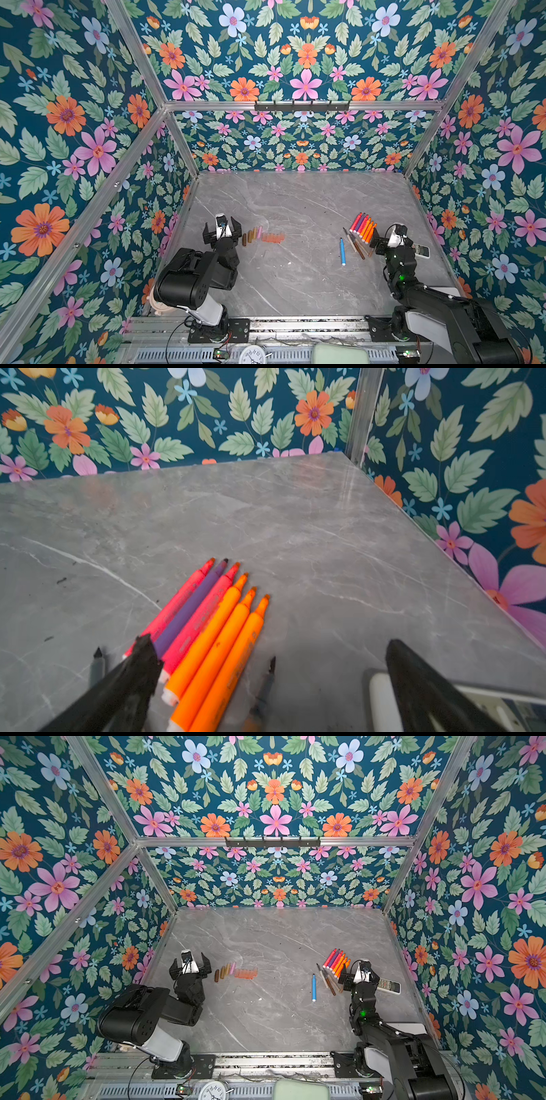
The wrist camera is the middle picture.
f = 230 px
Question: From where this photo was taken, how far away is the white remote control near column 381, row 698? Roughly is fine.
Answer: 7in

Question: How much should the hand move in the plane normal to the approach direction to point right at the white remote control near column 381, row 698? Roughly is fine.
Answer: 3in to the right; 4in down

